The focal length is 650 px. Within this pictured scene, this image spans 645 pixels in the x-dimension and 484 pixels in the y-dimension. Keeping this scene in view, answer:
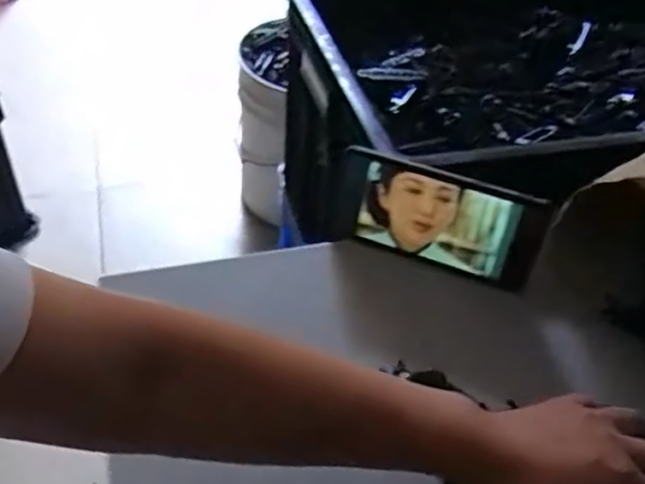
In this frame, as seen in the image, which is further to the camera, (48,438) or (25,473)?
(25,473)

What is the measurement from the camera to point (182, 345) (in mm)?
302

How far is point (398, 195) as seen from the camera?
536 mm

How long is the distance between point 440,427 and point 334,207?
49.5cm

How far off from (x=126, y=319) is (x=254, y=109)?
3.248 ft

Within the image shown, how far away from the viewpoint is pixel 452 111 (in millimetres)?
679

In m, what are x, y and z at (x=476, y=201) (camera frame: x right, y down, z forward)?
(0.122, -0.032, 0.513)

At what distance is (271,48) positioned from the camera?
48.35 inches

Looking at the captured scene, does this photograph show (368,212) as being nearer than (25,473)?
Yes

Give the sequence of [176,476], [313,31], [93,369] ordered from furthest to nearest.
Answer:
[313,31] > [176,476] > [93,369]

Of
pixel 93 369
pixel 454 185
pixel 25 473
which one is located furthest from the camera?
pixel 25 473

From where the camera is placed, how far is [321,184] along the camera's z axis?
81.6cm

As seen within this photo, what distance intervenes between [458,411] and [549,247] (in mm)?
199

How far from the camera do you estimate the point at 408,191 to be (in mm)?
531

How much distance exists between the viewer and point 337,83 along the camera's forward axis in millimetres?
645

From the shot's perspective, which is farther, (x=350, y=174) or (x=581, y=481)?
(x=350, y=174)

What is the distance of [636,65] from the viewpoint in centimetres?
79.2

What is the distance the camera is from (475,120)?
2.236 feet

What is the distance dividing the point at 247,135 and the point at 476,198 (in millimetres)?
859

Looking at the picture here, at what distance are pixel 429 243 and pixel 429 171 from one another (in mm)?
62

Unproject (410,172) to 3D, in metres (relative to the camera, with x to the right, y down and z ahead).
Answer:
(0.071, -0.056, 0.522)

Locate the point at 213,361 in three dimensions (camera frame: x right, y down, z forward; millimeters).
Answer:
(-51, 56, 304)

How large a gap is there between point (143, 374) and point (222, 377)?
3.6cm
